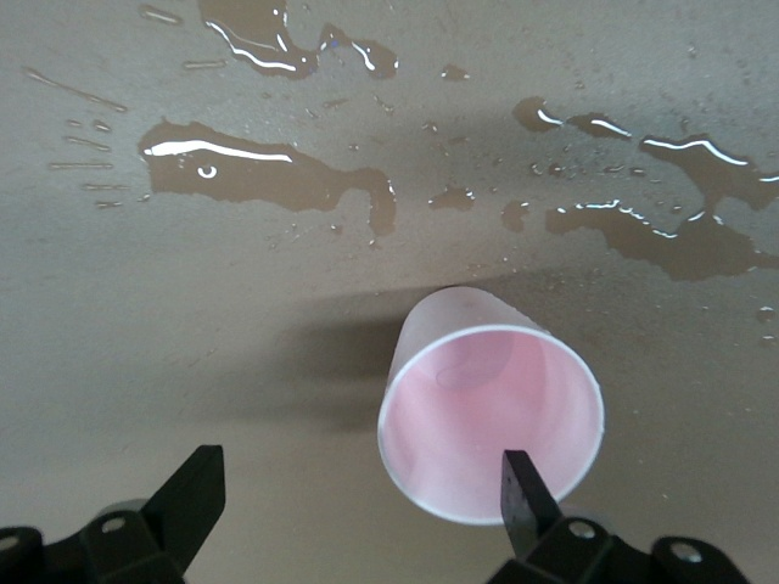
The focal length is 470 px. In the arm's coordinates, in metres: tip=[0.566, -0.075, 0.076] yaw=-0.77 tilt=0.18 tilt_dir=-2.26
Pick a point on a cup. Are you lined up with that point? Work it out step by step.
Cup: at (482, 386)
Going straight down, the gripper lands at: (370, 374)
Error right in the picture ≈ 0.058 m
Error up in the picture ≈ -0.007 m
Picture right, in the arm's axes = (cos(yaw), sin(yaw)) = (cos(-0.77), sin(-0.77)) = (0.718, -0.696)
Picture up, in the arm's axes = (-sin(yaw), cos(yaw)) = (0.696, 0.718)
Move = error right × picture right + error up × picture up = 0.058 × (0.718, -0.696) + (-0.007) × (0.696, 0.718) = (0.037, -0.045) m
Target = tip + move = (0.566, -0.075) + (0.037, -0.045) = (0.603, -0.120) m
Length of the move = √(0.037² + (-0.045)²) = 0.058 m
Lined up (within 0.02 m)? 0.058 ≥ 0.02, so no
